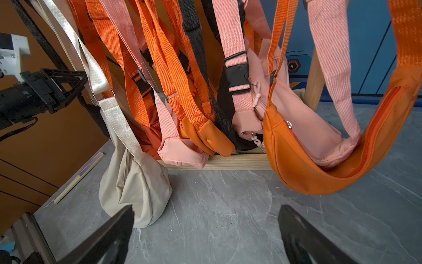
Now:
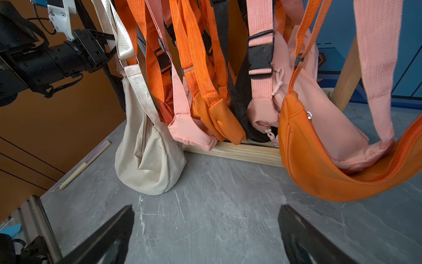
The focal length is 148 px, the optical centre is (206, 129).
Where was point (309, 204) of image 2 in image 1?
[292, 197]
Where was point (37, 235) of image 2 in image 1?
[32, 251]
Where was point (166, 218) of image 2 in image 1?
[162, 222]
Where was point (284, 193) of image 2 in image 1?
[270, 188]
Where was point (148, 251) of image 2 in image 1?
[145, 255]
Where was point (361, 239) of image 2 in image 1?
[336, 223]
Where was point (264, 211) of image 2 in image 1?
[252, 206]
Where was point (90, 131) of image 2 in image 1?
[83, 143]
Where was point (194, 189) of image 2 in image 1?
[187, 192]
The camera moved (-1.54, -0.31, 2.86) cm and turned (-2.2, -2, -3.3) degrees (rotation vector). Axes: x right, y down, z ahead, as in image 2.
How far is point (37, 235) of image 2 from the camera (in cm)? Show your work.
Same point in image 1: (32, 251)
Lens distortion: small, but non-square pixels can throw off triangulation
Depth ≈ 44.1 cm
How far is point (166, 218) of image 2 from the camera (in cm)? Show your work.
Same point in image 1: (162, 222)
Lens distortion: small, but non-square pixels can throw off triangulation
Depth ≈ 36.9 cm
